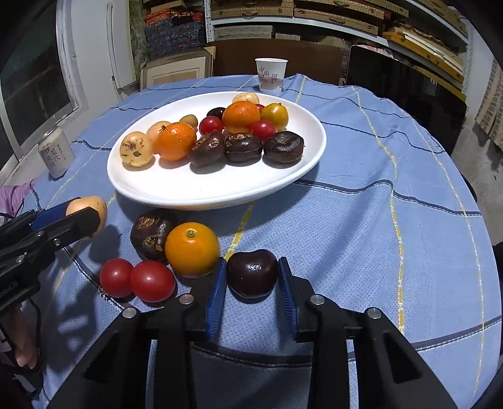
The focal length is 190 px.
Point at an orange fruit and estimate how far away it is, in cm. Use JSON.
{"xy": [192, 249], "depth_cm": 10.6}
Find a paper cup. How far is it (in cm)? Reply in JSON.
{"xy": [271, 75], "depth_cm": 34.3}
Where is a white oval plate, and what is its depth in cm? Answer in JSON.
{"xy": [176, 189], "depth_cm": 17.2}
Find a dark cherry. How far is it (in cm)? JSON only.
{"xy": [252, 273], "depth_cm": 10.7}
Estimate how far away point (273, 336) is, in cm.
10.2
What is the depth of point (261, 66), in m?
0.33
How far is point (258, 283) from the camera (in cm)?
10.7
